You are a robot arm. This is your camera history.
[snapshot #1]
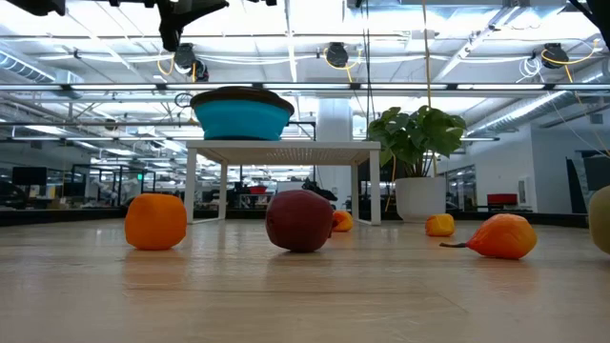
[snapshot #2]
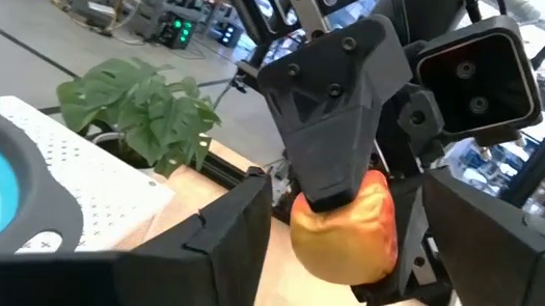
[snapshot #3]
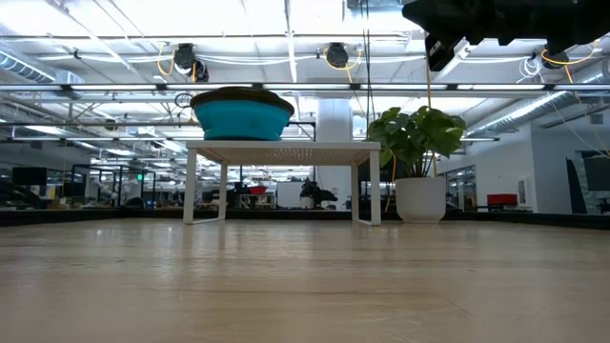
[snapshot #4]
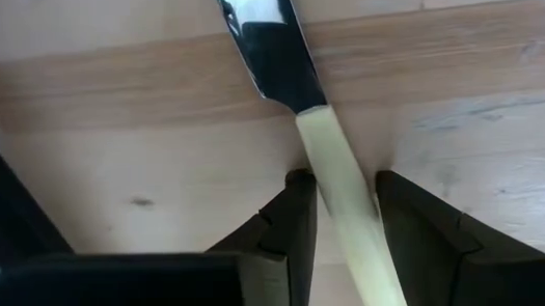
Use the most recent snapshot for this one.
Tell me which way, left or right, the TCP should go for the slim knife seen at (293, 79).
left
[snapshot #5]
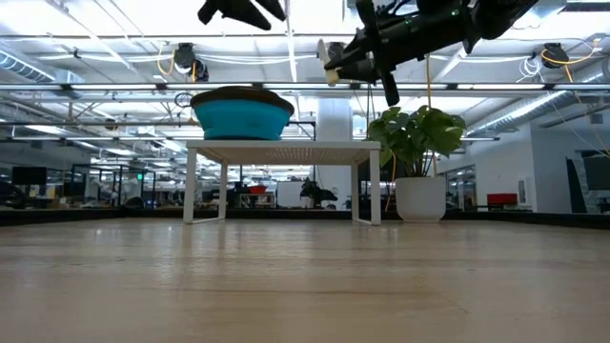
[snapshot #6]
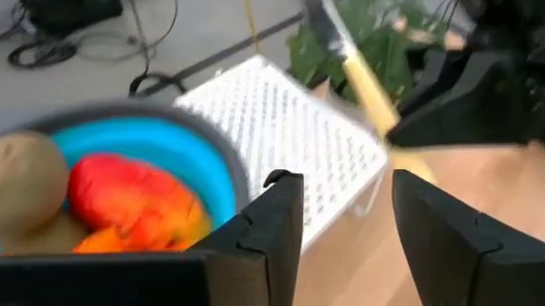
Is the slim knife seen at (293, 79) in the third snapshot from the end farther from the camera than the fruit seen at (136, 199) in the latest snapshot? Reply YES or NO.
NO
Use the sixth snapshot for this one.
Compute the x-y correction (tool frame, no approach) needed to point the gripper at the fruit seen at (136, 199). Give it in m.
0.133m to the left; 0.072m down
